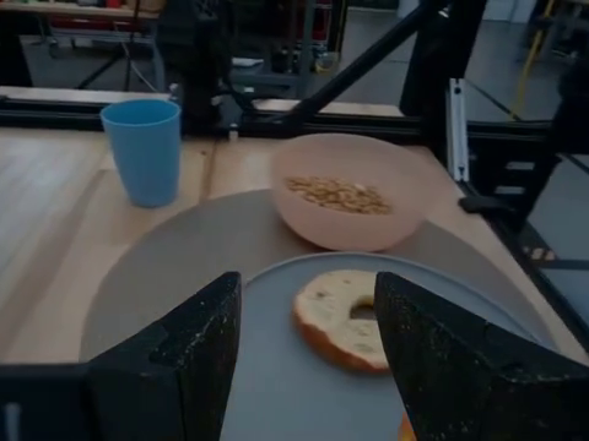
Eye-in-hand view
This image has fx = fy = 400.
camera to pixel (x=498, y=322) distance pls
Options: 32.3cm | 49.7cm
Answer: 32.3cm
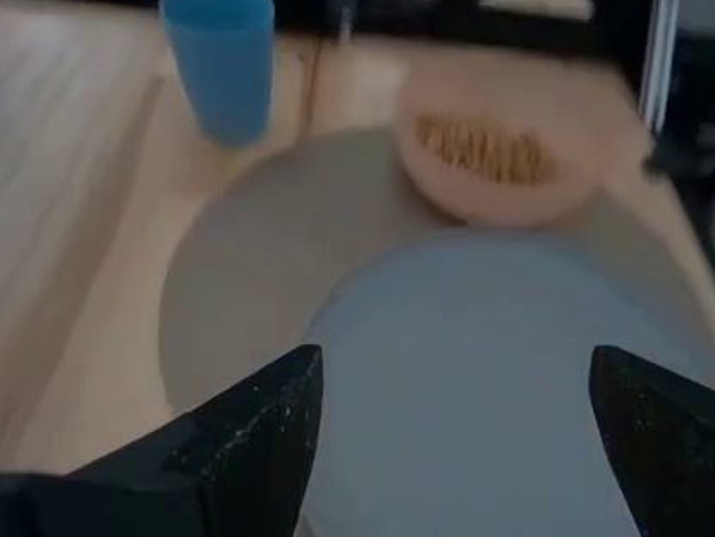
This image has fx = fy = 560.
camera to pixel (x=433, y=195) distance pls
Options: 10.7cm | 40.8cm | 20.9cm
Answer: 40.8cm
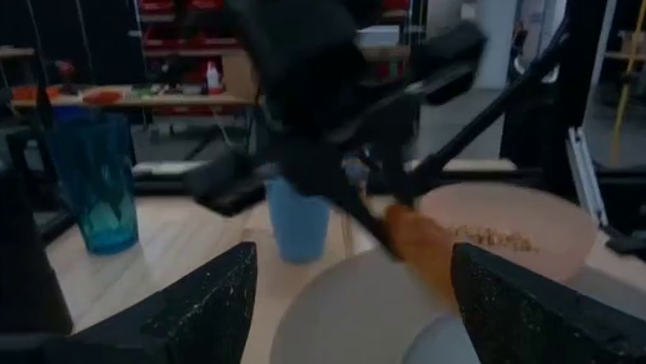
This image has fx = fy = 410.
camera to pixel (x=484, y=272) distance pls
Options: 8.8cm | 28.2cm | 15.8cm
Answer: 8.8cm
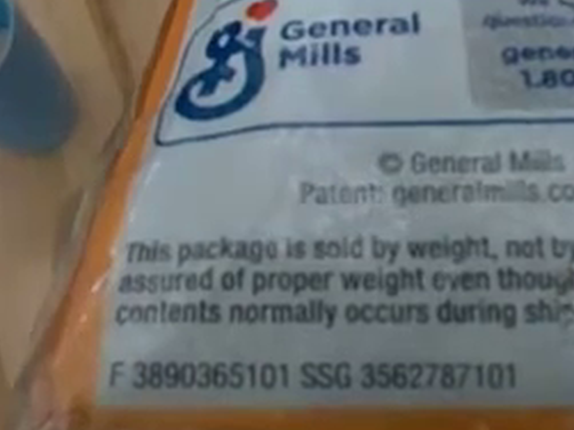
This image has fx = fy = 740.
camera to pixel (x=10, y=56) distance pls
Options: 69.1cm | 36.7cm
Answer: 36.7cm
